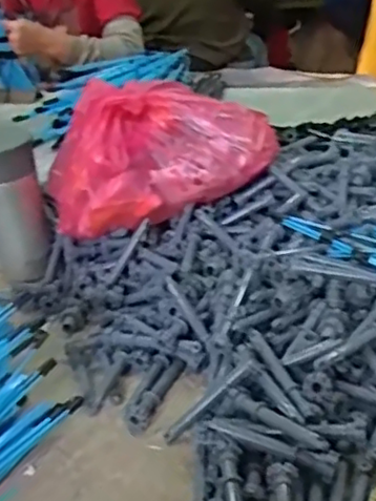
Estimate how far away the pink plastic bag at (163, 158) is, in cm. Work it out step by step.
Endpoints: (47, 188), (275, 130)
True size ≈ 26.5 cm
Apparent size = √((275 − 47)² + (188 − 130)²) = 235 px
Focal length ≈ 680 px
Distance = focal length × true size ÷ apparent size = 680 × 26.5 ÷ 235 = 76.7 cm
